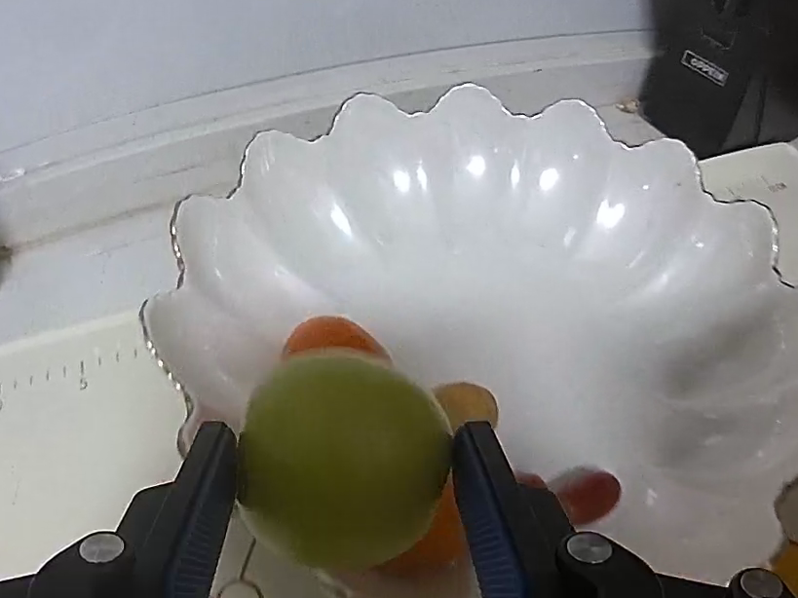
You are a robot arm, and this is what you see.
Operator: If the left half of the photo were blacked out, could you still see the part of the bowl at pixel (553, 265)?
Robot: Yes.
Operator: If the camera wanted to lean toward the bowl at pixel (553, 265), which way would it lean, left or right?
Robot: Right.
